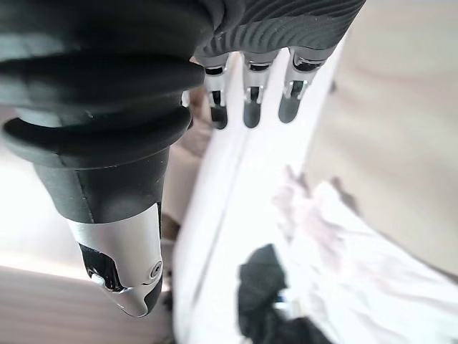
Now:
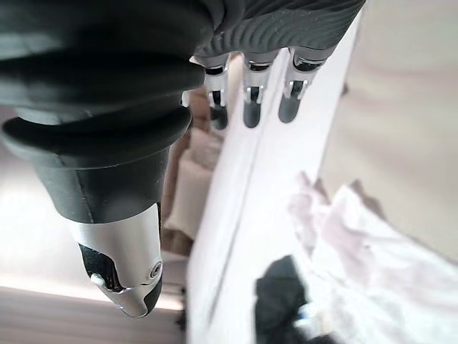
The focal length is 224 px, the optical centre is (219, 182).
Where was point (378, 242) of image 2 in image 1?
[352, 235]
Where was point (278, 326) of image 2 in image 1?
[259, 308]
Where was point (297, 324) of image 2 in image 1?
[276, 306]
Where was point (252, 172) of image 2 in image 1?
[239, 162]
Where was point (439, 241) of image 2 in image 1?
[405, 238]
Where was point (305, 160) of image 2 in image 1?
[291, 154]
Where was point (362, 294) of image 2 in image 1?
[335, 281]
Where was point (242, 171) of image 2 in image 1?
[230, 160]
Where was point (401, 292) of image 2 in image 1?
[368, 281]
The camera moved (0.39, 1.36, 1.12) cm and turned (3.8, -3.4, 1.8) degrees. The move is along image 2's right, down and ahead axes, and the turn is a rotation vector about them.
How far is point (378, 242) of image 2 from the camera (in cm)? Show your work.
Match in image 1: (352, 235)
Lens distortion: small
With the camera's turn undone = (352, 235) rotated by (-3.8, 3.4, -1.8) degrees = (375, 249)
Shift in y = 249 − 242 = 7 px, too small to triangulate
Depth ≈ 31.0 cm
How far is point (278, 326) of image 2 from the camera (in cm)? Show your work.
Match in image 1: (259, 308)
Lens distortion: small
With the camera's turn undone = (259, 308) rotated by (-3.8, 3.4, -1.8) degrees = (279, 329)
Shift in y = 329 − 326 = 3 px, too small to triangulate
Depth ≈ 43.8 cm
